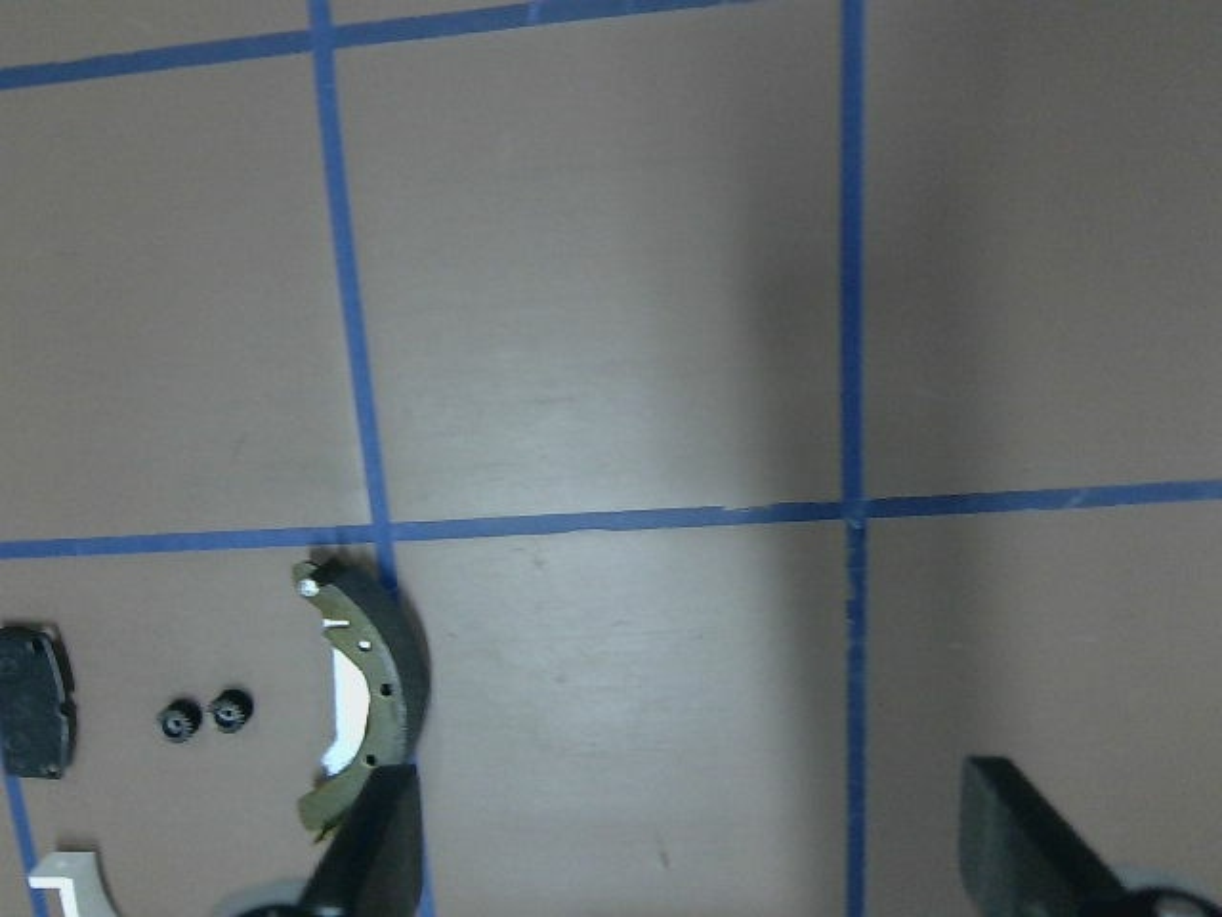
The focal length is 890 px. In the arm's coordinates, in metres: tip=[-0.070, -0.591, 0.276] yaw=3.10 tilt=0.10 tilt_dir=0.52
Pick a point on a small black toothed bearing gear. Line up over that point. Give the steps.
Small black toothed bearing gear: at (231, 707)
Spot straight below the gripper: (694, 482)
Gap right in the image ~ -0.250 m
Gap up in the image ~ -0.122 m
Image right, in the arm's axes = (cos(yaw), sin(yaw)) = (cos(3.10), sin(3.10)) = (-0.999, 0.042)
Image up, in the arm's axes = (-sin(yaw), cos(yaw)) = (-0.042, -0.999)
Move = gap right * image right + gap up * image up = -0.250 * (-0.999, 0.042) + (-0.122) * (-0.042, -0.999) = (0.255, 0.111) m
New position = tip + move = (-0.070, -0.591) + (0.255, 0.111) = (0.185, -0.480) m
Distance to move = sqrt(0.255**2 + 0.111**2) = 0.278 m
Lined up to begin with (within 0.02 m)? 0.278 >= 0.02, so no
